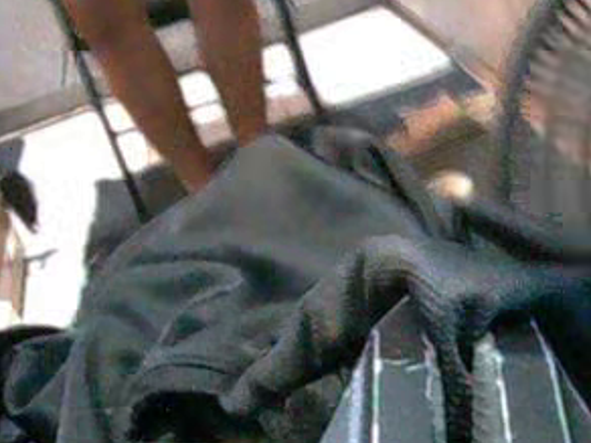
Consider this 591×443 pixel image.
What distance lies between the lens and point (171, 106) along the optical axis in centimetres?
133.2

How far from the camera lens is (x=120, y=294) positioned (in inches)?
11.63

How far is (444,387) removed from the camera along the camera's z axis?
0.086 m

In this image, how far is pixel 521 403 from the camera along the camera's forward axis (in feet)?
0.257

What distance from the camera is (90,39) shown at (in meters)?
1.278

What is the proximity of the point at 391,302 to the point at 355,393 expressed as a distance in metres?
0.024

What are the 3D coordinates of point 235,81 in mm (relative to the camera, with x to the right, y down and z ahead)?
(-94, -221, 1312)

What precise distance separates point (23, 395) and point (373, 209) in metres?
0.134

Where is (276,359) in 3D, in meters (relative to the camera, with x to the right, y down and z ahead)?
(-0.003, 0.023, 0.139)

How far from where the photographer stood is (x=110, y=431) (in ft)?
0.786

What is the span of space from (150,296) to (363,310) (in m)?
0.189

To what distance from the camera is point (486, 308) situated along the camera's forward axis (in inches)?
3.44

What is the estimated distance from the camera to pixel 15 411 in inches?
10.51

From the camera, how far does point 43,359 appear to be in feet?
0.911

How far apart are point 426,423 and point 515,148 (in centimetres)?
38.4

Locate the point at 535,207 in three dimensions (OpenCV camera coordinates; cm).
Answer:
(13.1, -0.8, 44.3)
